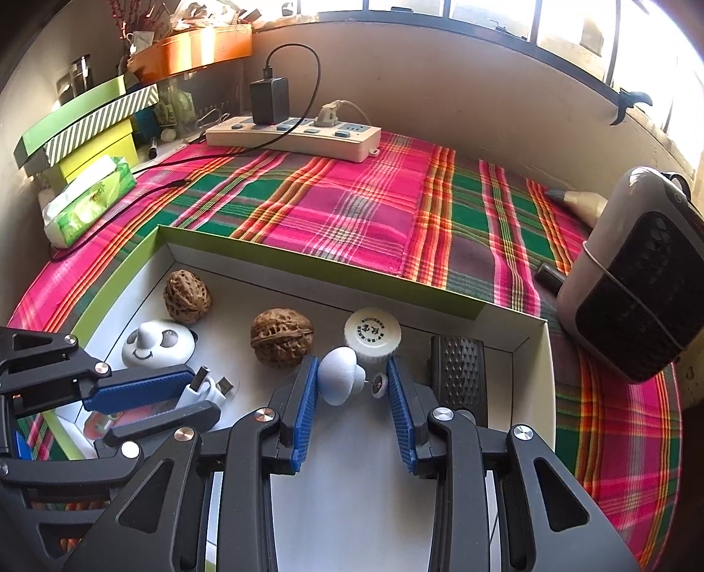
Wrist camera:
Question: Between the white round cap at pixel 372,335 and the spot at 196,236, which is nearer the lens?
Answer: white round cap at pixel 372,335

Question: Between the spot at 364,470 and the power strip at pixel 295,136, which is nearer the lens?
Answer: spot at 364,470

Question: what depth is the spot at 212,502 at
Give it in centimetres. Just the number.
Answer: 8.4

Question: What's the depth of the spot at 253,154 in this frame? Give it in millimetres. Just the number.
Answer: 294

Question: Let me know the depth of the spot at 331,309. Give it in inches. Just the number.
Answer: 5.9

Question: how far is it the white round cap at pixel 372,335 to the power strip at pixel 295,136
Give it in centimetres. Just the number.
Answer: 27.0

